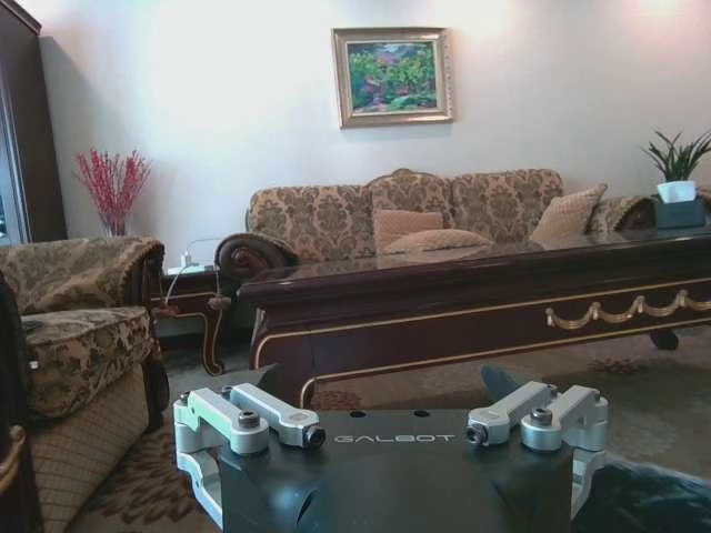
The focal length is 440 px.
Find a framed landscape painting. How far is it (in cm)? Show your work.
Pixel: (391, 69)
Opposite edges: (337, 78), (449, 72)
Size in the image = sqrt((449 - 337)^2 + (78 - 72)^2) = 112 px
Physical size ≈ 79.1 cm
Distance = focal length * physical size / size in the image = 440 * 79.1 / 112 = 310.8 cm
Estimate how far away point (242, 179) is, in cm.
289.1
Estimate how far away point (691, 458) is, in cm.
99.7
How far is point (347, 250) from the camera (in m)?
2.639
